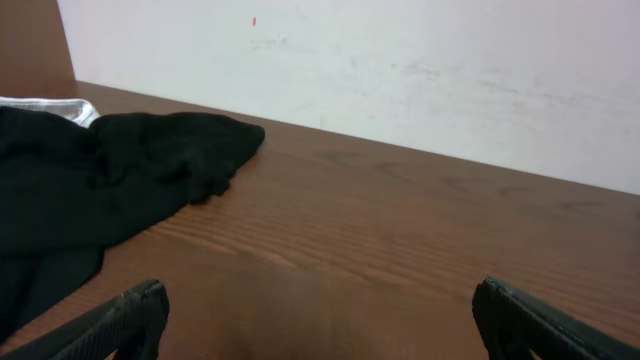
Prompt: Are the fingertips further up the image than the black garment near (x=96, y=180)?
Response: No.

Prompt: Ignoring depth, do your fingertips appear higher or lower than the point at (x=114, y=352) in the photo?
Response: In the photo, the fingertips appear higher than the point at (x=114, y=352).

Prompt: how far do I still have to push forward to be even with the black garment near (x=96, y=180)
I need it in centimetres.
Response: Looks like 22.4 cm.

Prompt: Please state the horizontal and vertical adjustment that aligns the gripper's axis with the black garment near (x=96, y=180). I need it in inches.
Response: You'd move 9.1 in to the left and 2.9 in down.

